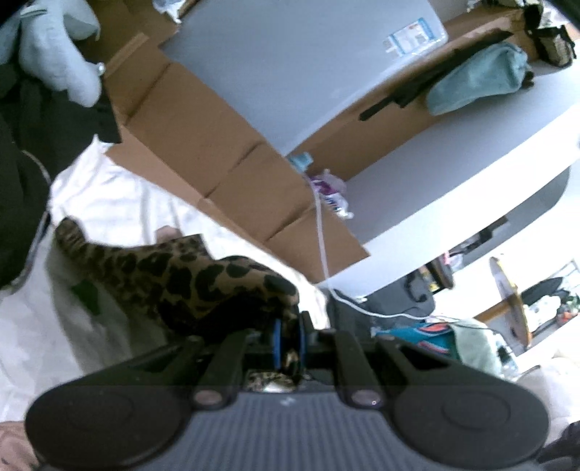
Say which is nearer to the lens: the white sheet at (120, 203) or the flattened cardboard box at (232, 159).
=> the white sheet
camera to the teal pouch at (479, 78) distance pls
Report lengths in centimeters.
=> around 56.9 centimetres
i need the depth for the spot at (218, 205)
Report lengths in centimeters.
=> around 68.4 centimetres
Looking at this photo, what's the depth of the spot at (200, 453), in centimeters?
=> around 4.0 centimetres
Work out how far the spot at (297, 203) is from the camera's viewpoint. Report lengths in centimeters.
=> around 67.7 centimetres
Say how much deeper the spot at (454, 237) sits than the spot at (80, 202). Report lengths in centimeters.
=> around 42.0 centimetres
